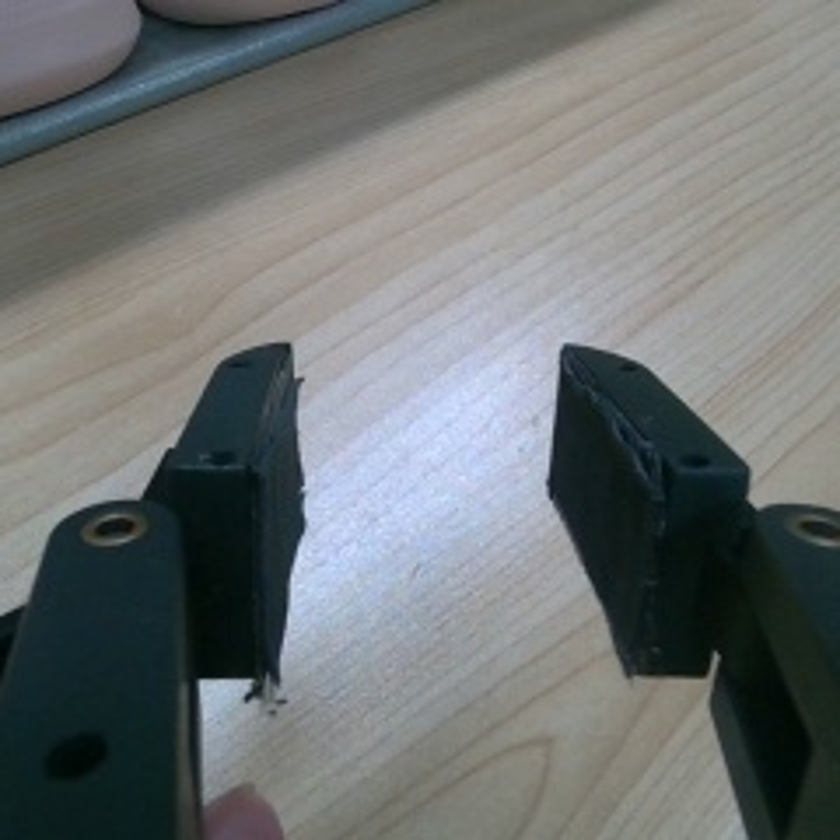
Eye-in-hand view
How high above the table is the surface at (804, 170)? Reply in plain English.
The surface at (804, 170) is 0.000 m above the table.
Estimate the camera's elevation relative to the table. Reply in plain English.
The lens's height over the table is 0.153 m.
